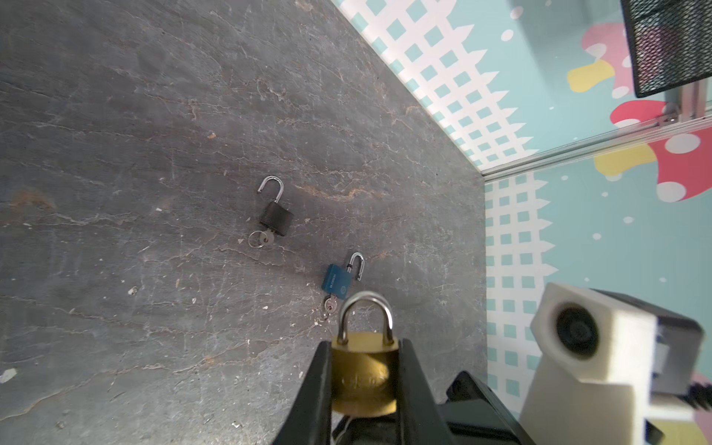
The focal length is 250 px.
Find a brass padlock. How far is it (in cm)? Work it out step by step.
Pixel: (364, 370)
Opposite edges: (332, 355), (397, 354)
Size in the image = sqrt((397 - 332)^2 + (355 - 354)^2) = 65 px
Real size: about 2.2 cm
Distance from the camera = focal length * real size / size in the image = 250 * 2.2 / 65 = 8.5 cm
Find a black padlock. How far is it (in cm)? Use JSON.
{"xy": [275, 217], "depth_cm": 29.7}
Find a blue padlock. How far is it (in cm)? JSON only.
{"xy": [337, 281], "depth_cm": 33.8}
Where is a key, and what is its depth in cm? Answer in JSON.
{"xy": [330, 306], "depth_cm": 34.1}
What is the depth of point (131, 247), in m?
0.21
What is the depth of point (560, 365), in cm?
11.1
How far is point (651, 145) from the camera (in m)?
0.59
